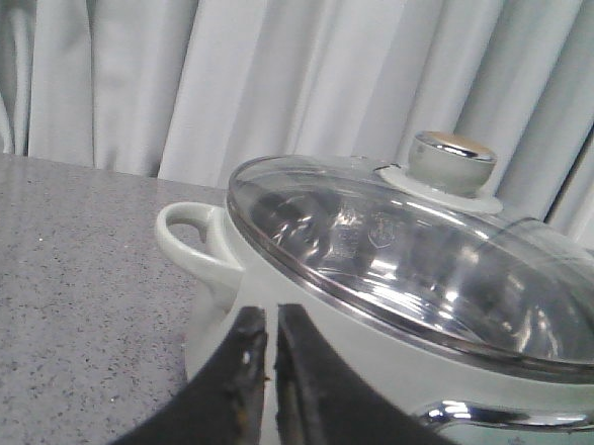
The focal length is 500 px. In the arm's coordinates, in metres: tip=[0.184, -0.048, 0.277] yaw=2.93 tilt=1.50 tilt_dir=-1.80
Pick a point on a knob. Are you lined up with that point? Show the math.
Knob: at (452, 162)
Spot straight below the gripper: below the picture
Offset right in the picture ≈ 0.096 m
Offset up in the picture ≈ 0.162 m
Picture right, in the arm's axes = (cos(yaw), sin(yaw)) = (cos(2.93), sin(2.93)) = (-0.978, 0.210)
Picture up, in the arm's axes = (-sin(yaw), cos(yaw)) = (-0.210, -0.978)
Move = offset right * picture right + offset up * picture up = 0.096 * (-0.978, 0.210) + 0.162 * (-0.210, -0.978) = (-0.128, -0.138) m
New position = tip + move = (0.184, -0.048) + (-0.128, -0.138) = (0.056, -0.186) m
Length of the move = sqrt((-0.128)^2 + (-0.138)^2) = 0.188 m
Lined up (within 0.02 m)? 0.188 >= 0.02, so no
